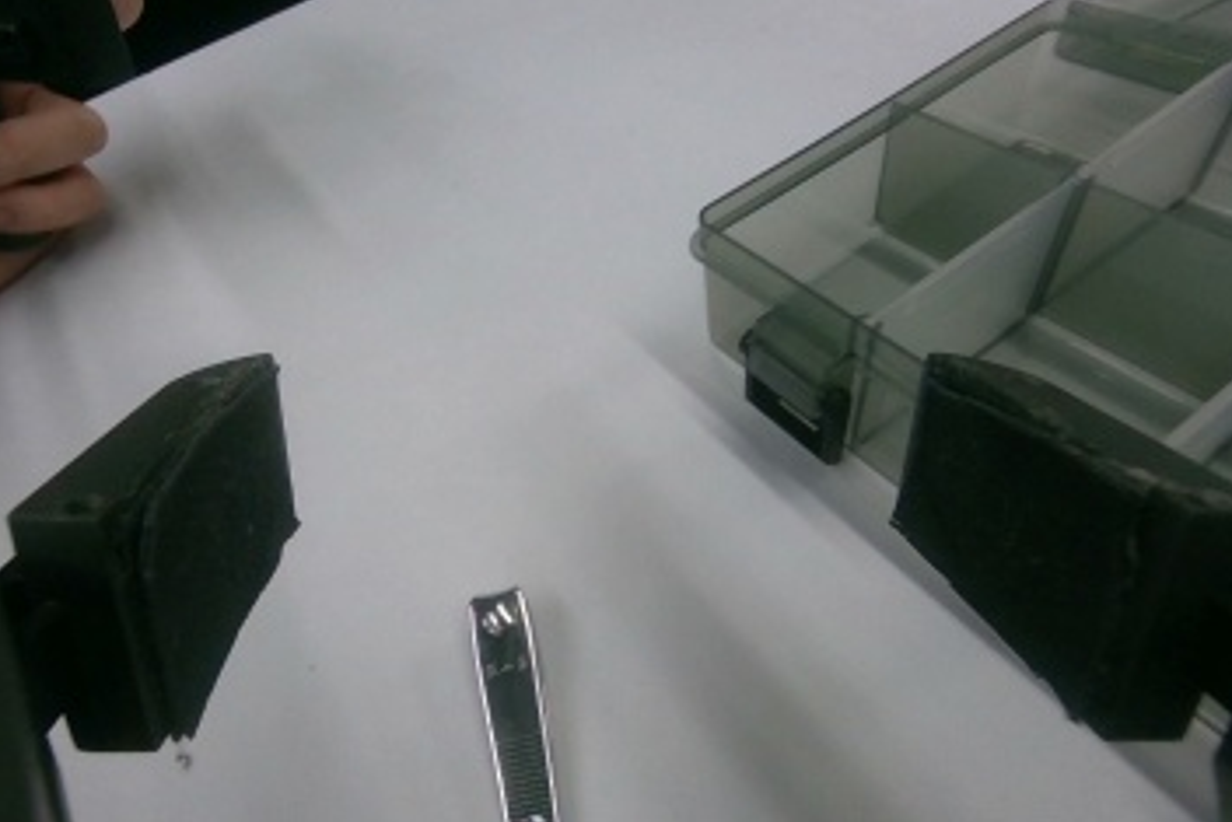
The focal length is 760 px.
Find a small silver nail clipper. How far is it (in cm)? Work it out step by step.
Pixel: (512, 708)
Edges: (486, 715), (541, 707)
Span in pixels = √((541 - 486)² + (715 - 707)²) = 56 px
Physical span ≈ 1.1 cm
Distance from the camera = focal length × physical span / span in pixels = 760 × 1.1 / 56 = 14.9 cm
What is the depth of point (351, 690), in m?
0.16
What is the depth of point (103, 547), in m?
0.06
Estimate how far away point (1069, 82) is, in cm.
21.1
